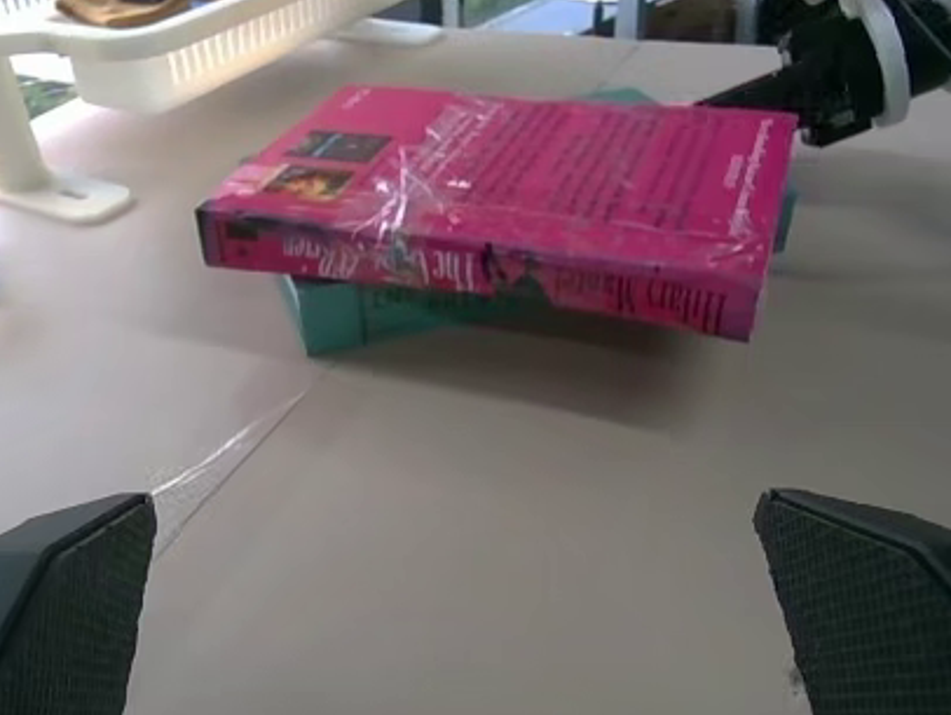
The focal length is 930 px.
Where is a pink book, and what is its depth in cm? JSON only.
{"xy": [638, 209], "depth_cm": 34.8}
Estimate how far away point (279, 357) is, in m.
0.387
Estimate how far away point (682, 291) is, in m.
0.315
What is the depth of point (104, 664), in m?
0.083
